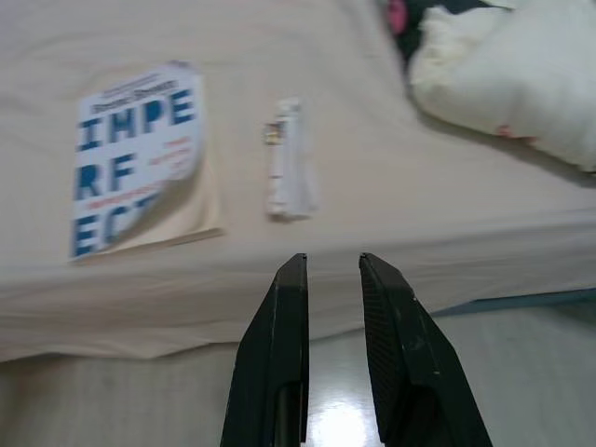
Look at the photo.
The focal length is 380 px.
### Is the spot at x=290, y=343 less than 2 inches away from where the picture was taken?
no

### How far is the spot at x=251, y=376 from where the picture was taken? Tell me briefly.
That's 2.7 inches.

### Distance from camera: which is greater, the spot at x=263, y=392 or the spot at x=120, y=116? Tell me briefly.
My answer is the spot at x=120, y=116.

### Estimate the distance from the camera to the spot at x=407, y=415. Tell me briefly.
Somewhere near 2.8 inches.

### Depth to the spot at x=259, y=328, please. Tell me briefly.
3.0 inches, roughly.

